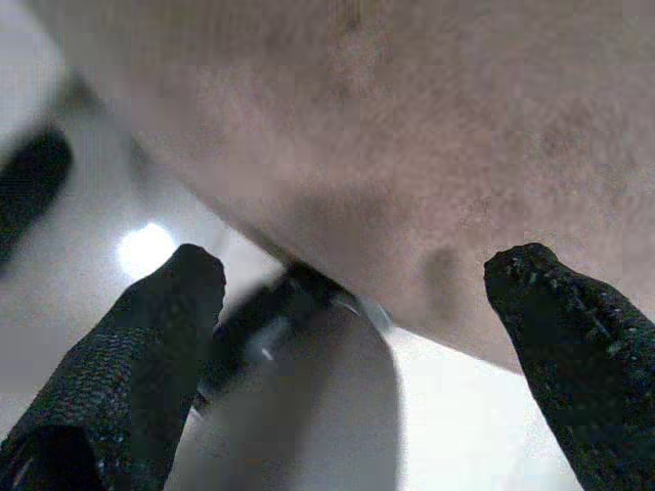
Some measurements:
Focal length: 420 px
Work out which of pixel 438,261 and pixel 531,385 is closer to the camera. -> pixel 531,385
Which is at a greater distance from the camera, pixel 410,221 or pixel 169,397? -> pixel 410,221
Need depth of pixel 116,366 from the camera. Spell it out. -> six centimetres
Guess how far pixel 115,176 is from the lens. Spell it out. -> forty-eight centimetres
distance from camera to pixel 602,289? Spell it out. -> seven centimetres
